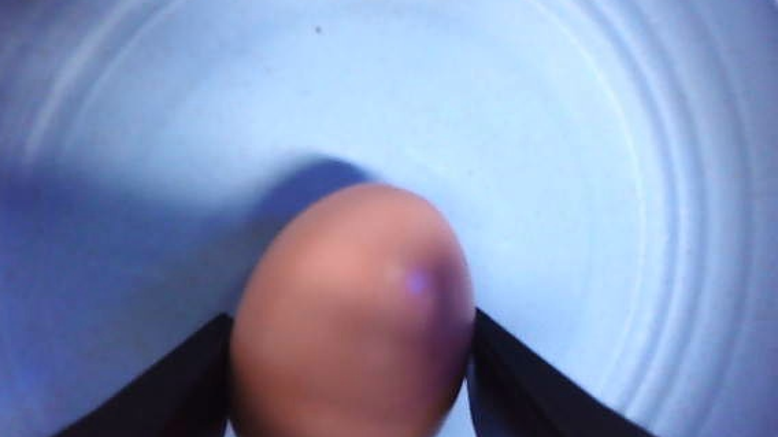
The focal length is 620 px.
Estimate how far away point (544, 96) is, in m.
0.160
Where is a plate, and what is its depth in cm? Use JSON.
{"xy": [167, 44], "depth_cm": 14.4}
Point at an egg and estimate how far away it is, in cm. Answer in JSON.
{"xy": [349, 339], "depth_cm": 9.8}
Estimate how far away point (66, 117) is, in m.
0.139
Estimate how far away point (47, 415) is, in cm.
13.3
